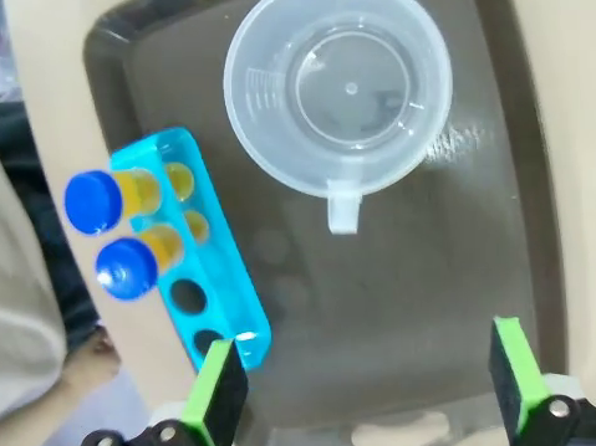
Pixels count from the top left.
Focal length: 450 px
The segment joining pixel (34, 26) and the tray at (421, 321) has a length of 40.2 cm.
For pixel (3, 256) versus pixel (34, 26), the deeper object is pixel (3, 256).
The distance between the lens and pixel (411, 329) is 33.1 cm.
